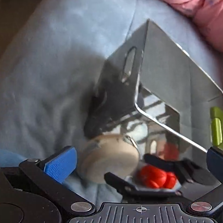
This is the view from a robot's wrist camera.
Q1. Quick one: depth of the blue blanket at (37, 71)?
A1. 32.8 centimeters

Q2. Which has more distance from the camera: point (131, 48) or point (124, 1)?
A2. point (124, 1)

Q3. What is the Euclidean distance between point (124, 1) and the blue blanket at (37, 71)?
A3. 40.6 centimeters

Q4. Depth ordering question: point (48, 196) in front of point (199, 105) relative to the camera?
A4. yes

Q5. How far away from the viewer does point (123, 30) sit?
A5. 51.7 centimeters

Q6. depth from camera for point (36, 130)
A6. 29.8 centimeters

